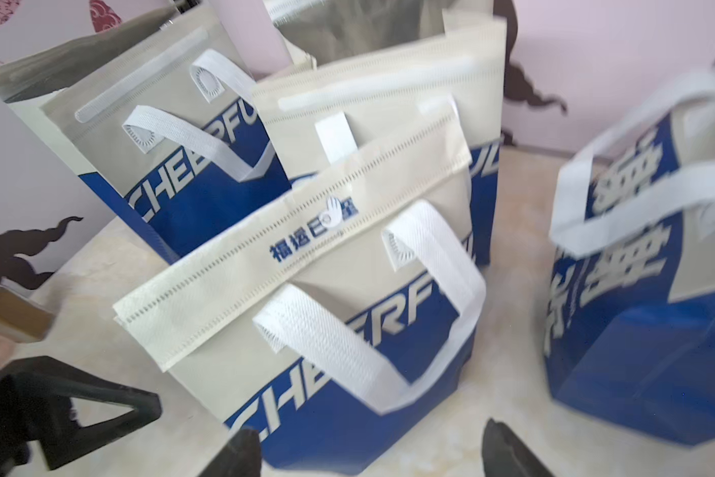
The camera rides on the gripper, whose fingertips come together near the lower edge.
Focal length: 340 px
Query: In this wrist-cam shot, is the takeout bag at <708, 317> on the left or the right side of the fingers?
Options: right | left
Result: right
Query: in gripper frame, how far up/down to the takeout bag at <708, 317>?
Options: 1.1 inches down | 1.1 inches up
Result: 1.1 inches down
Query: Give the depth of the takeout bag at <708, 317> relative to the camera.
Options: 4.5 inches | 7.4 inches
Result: 7.4 inches
